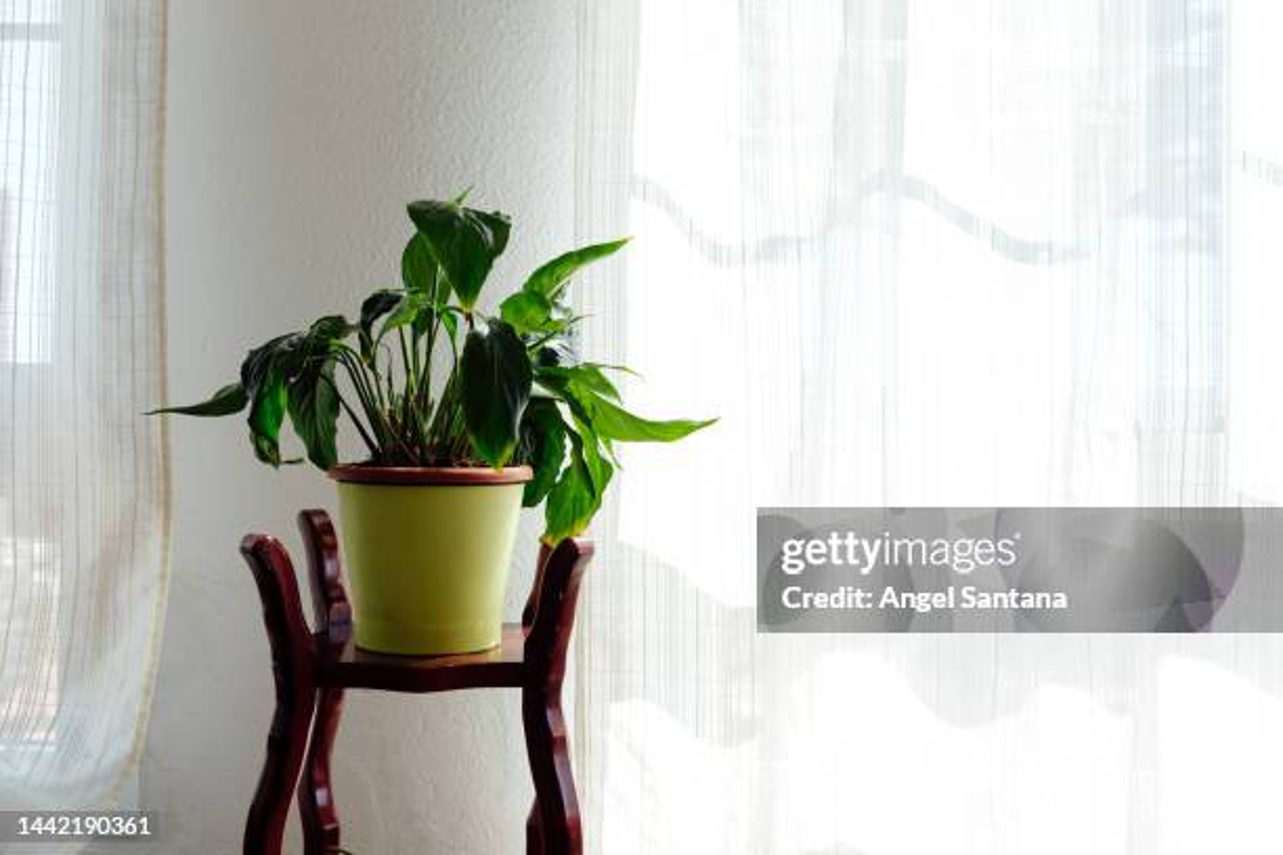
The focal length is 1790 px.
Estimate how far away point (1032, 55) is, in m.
1.93
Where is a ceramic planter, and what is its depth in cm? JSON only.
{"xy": [428, 554], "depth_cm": 156.4}
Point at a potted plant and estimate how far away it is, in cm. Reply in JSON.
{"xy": [445, 428], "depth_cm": 160.5}
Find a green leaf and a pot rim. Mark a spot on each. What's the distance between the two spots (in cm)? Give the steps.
Green leaf: at (279, 378), depth ≈ 152.0 cm
Pot rim: at (430, 474), depth ≈ 154.8 cm
Difference across the image ≈ 15.0 cm
Depth difference = 154.8 − 152.0 = 2.8 cm
Distance = √(difference across the image² + depth difference²) = √(15.0² + 2.8²) = 15.3 cm
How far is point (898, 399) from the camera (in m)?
1.94
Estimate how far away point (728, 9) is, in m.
1.94
